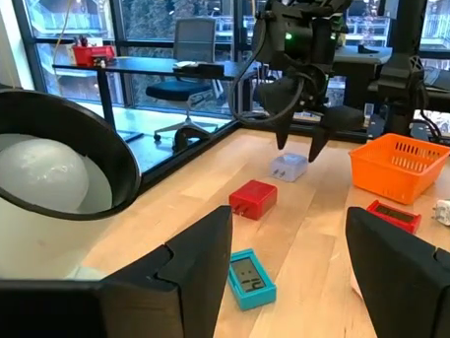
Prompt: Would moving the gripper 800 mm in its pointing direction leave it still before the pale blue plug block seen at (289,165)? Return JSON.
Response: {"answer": false}

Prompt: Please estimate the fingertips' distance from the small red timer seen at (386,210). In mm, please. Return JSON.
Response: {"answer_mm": 361}

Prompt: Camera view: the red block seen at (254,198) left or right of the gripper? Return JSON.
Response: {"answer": "left"}

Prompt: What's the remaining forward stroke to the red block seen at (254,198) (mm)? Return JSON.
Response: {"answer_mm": 279}

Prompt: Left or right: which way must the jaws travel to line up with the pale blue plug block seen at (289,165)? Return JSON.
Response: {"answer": "right"}

